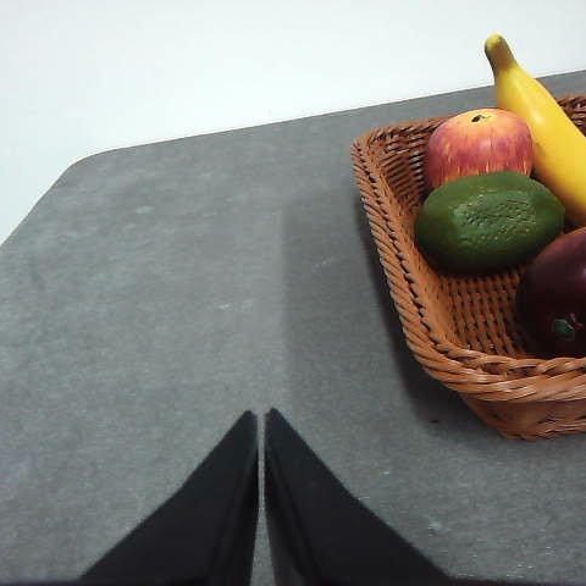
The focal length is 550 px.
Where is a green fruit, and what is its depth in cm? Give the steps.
Pixel: (490, 220)
Edges: (482, 175), (497, 268)
Apparent size = √((497 − 482)² + (268 − 175)²) = 94 px
Actual size ≈ 5.5 cm
Depth = focal length × actual size / apparent size = 550 × 5.5 / 94 = 32.2 cm
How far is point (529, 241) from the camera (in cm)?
31.0
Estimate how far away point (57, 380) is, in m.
0.34
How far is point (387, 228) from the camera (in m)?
0.30
